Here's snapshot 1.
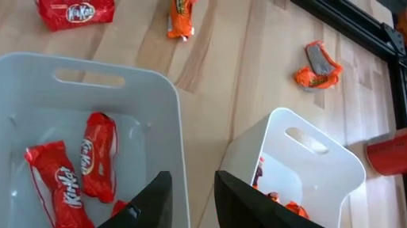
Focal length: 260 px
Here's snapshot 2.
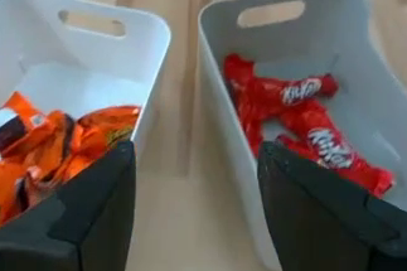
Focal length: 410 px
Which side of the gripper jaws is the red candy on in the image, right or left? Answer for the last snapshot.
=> Right.
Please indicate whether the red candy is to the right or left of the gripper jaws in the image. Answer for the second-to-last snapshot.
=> Left.
